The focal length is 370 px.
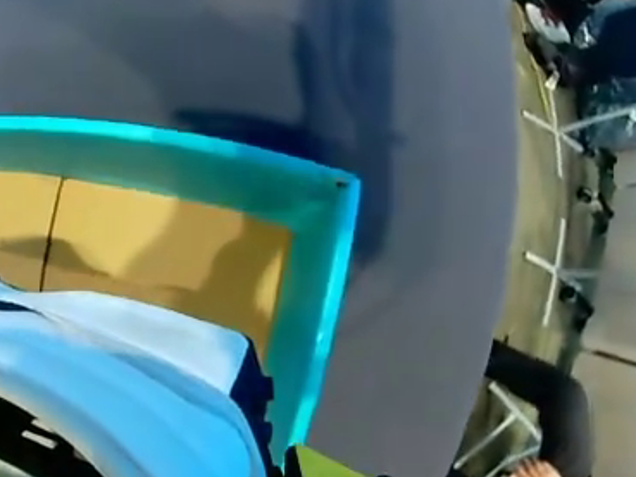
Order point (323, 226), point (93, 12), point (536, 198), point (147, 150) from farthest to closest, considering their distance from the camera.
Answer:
point (536, 198)
point (93, 12)
point (323, 226)
point (147, 150)

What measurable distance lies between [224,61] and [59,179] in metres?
0.187

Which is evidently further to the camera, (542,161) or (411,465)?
(542,161)

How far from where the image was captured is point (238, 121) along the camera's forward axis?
0.310 metres

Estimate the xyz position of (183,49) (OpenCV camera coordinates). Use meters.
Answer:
(-0.119, -0.191, 0.304)

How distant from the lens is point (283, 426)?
0.588ft

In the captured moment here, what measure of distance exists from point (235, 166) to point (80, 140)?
8.7 centimetres

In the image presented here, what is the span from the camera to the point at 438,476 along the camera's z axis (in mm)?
335

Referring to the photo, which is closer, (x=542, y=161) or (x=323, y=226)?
(x=323, y=226)

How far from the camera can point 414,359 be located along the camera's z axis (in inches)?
13.13

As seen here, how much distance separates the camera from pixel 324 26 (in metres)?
0.340

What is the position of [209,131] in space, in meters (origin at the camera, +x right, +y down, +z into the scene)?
(-0.091, -0.097, 0.303)

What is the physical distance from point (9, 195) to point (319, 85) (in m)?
0.311

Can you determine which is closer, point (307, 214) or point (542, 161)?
point (307, 214)

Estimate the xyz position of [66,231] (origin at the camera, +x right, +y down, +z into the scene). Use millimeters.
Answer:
(-214, -15, 262)

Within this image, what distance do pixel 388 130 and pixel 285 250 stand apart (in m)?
0.158

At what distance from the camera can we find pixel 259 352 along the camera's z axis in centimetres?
29.4

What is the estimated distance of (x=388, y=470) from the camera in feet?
1.049

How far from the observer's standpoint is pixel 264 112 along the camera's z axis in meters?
0.316

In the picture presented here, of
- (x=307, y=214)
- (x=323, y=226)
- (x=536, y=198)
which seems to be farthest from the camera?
(x=536, y=198)

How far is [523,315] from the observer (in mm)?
1294

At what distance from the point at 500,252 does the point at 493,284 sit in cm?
3.7

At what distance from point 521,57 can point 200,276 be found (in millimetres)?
1840
